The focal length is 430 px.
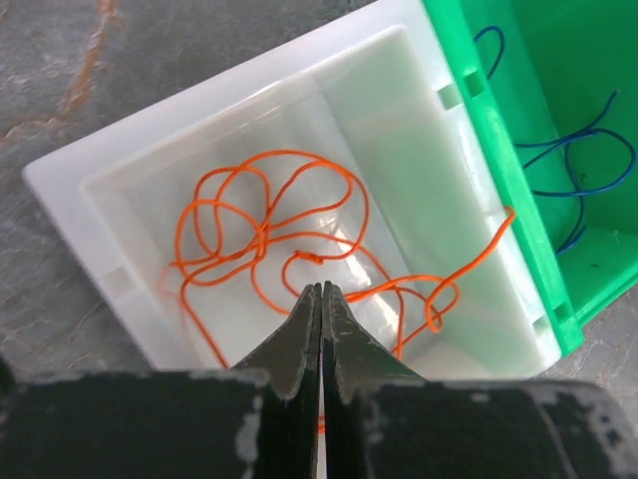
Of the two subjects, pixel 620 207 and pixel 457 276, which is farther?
pixel 620 207

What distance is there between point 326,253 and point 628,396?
24.6 cm

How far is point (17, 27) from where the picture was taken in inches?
6.46

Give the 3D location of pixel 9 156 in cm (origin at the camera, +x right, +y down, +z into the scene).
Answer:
(-12.0, -3.2, 16.7)

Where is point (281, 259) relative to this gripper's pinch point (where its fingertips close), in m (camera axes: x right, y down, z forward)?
(-0.018, -0.010, 0.052)

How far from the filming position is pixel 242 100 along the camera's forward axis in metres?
0.12

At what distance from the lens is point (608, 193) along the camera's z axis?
0.23 m

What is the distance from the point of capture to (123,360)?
186mm

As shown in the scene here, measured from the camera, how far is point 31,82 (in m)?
0.17

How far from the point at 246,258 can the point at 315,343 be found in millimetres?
107

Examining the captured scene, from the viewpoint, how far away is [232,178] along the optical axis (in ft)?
0.61

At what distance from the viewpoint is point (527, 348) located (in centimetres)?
15.9

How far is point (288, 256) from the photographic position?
0.664 feet

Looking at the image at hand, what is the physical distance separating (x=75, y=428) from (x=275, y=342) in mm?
65

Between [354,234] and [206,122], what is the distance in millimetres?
109

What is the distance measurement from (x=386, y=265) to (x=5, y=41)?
184 mm

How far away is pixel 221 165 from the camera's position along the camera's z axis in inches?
7.45

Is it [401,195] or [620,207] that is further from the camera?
[620,207]

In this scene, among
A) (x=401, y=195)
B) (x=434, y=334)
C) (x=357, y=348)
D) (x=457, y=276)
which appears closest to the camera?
(x=357, y=348)

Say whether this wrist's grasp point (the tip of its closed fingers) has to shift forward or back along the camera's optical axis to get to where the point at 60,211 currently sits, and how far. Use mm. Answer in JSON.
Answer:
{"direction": "back", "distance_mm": 44}

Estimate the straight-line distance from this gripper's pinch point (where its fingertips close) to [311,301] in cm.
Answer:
2.4

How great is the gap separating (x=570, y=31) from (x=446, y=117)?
0.13 meters

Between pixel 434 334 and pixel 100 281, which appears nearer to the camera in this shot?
pixel 100 281

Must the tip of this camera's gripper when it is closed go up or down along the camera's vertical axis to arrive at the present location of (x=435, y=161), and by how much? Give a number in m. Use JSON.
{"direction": "up", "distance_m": 0.047}

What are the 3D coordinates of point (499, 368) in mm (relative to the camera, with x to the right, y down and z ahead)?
(77, 55, 179)

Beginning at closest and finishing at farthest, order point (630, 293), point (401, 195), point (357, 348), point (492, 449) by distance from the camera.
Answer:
point (492, 449), point (357, 348), point (401, 195), point (630, 293)

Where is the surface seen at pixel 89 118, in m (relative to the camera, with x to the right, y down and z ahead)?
(-0.093, -0.049, 0.174)
